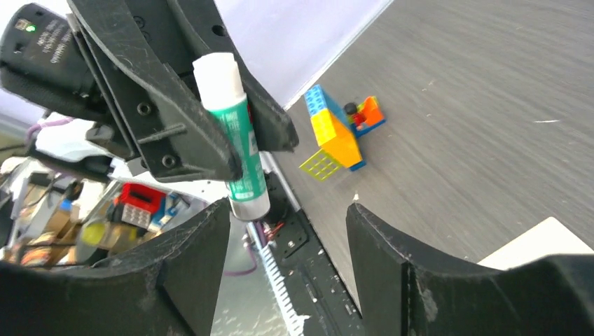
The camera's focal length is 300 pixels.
How wide does the hand have to open to take the small white cap (inches)?
Answer: 0.7
The glue stick at (223, 96) is how far from the small white cap at (217, 76) (inches)?
Answer: 0.3
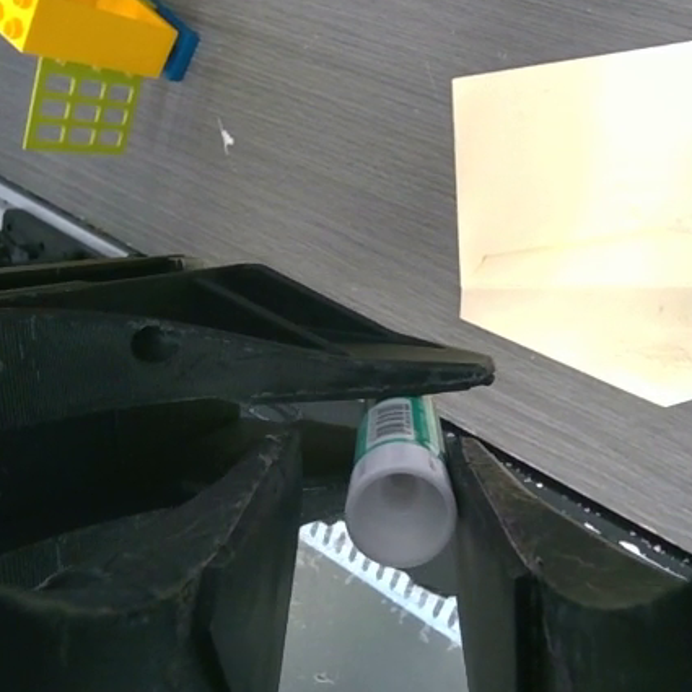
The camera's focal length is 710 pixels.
How wide does the hand have to open to take the glue stick (inches)?
Answer: 0.7
